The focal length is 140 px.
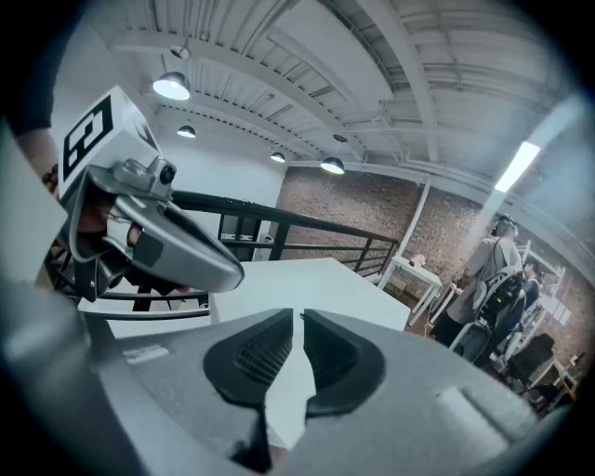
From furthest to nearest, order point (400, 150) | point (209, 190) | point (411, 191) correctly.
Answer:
point (209, 190) > point (411, 191) > point (400, 150)

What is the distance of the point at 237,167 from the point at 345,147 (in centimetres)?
378.3

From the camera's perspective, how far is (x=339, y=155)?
4017 mm

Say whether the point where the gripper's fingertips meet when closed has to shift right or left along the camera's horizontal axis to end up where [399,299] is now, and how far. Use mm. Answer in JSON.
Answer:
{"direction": "right", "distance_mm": 1910}

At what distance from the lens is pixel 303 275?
66.4cm

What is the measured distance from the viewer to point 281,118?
299.5 cm

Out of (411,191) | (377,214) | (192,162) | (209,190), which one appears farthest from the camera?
(209,190)

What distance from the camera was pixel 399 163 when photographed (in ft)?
7.782

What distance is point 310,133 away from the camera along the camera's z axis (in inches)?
135.18

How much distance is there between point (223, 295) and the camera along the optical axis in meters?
0.387

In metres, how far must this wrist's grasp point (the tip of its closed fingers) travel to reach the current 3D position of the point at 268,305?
0.361

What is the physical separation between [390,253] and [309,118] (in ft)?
11.919

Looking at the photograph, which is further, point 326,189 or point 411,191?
point 326,189

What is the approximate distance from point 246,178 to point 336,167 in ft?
12.478

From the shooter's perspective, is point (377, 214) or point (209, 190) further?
point (209, 190)

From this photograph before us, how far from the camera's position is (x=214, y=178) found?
438.1cm

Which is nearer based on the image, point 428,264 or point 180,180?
point 428,264

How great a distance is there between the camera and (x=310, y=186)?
189.00 inches

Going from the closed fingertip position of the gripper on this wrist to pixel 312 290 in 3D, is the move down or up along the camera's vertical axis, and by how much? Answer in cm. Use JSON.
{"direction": "down", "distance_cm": 16.6}

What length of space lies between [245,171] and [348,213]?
13.222 ft

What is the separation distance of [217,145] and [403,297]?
22.307ft

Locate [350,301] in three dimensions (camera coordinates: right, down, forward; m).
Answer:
(0.222, 0.277, 0.567)

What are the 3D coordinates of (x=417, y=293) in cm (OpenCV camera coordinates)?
(243.1, 112.3, 226.7)

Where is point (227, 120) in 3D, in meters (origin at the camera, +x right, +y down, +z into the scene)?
(-2.378, -3.910, 3.516)

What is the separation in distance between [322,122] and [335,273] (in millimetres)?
2815

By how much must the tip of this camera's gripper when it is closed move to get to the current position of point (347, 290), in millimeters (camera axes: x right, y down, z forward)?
(243, 203, 544)

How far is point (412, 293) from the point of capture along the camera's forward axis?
2.353m
